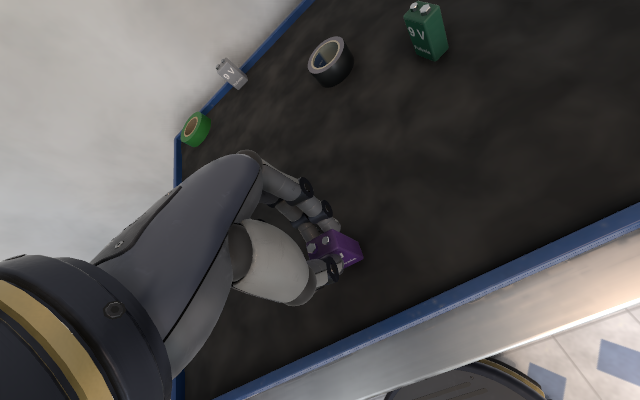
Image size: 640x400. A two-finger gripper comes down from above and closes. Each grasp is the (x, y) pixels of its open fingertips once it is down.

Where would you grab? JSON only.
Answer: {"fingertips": [[311, 87], [358, 44]]}

